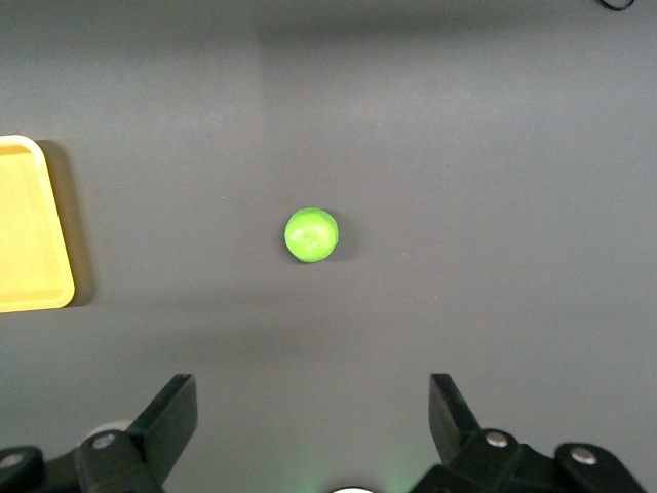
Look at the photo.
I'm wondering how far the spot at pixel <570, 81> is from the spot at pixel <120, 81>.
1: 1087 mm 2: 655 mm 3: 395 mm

2

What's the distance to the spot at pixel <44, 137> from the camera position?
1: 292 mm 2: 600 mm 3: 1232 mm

2

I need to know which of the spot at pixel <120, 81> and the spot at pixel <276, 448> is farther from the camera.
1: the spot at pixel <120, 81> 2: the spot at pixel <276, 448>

2

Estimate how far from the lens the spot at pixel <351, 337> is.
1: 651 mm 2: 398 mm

1

